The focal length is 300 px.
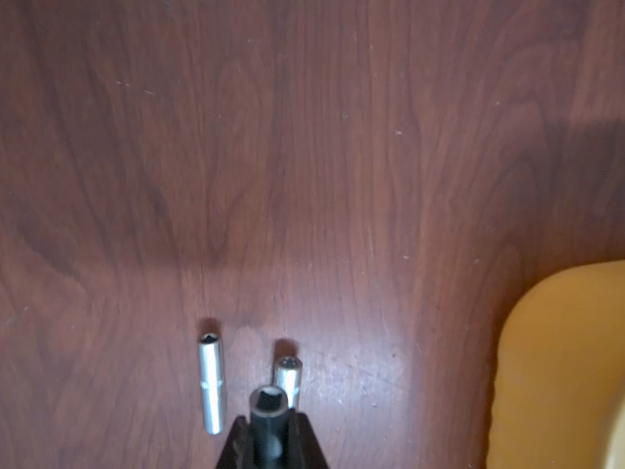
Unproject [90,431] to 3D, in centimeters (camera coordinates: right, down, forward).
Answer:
(-12.1, 10.0, 14.3)

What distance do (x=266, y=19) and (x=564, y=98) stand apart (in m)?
0.145

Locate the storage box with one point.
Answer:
[544,373]

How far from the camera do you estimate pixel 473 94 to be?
0.154m

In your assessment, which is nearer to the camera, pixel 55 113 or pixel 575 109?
pixel 55 113

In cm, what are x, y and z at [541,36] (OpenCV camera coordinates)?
(10.4, -8.5, 15.6)

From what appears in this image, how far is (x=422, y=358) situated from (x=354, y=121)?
0.405 feet

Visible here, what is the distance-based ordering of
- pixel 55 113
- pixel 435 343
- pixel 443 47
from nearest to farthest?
1. pixel 55 113
2. pixel 443 47
3. pixel 435 343

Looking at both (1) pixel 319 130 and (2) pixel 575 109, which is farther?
(2) pixel 575 109

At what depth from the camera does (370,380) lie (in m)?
0.167

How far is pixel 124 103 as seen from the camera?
125 mm

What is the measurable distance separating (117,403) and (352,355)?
0.424 feet

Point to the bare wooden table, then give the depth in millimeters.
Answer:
(83, 164), 125 millimeters

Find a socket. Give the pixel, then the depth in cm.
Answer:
[265,403], 8.4 cm

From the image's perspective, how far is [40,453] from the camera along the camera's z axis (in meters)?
0.140

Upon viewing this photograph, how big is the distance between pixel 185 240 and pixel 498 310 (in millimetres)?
169

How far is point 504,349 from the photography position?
16.6cm

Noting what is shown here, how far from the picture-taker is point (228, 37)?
0.427ft

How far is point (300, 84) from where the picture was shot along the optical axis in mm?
139

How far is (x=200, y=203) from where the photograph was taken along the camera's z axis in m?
0.137
